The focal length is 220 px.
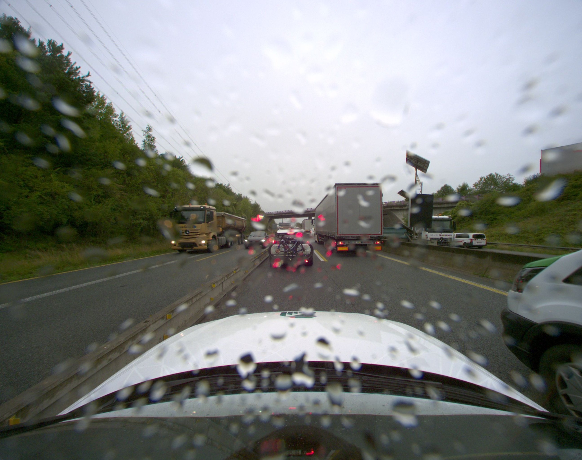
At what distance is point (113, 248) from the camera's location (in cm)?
1469

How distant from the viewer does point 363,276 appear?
7.03 metres

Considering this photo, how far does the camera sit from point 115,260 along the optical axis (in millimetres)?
11410

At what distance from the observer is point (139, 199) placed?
19.3 m

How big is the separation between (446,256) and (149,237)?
21.9 m

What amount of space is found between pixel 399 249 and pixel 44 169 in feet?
75.8

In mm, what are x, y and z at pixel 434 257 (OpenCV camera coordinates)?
(6191, 1253, 9673)

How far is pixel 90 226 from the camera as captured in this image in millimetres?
13067

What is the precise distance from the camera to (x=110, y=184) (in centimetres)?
1579

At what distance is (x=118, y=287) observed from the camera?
5897 mm

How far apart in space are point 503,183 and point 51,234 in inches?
3082

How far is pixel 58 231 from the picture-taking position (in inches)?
496

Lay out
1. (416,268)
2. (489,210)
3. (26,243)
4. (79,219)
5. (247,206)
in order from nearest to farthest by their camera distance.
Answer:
(416,268) < (26,243) < (79,219) < (489,210) < (247,206)

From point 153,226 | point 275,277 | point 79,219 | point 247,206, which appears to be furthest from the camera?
point 247,206

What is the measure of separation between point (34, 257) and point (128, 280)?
7.62 m

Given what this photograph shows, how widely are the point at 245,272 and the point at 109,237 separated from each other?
13.9m

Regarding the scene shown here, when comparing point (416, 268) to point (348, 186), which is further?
point (348, 186)

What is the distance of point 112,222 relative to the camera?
17068 mm

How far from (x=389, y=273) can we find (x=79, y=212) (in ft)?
53.5

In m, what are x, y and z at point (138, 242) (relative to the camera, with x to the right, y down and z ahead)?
(-12.66, 1.05, 17.58)

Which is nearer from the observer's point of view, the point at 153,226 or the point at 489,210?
the point at 153,226

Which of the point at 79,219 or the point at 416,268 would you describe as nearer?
the point at 416,268

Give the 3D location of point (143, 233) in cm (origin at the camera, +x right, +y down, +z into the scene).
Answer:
(-1338, 43, 1923)
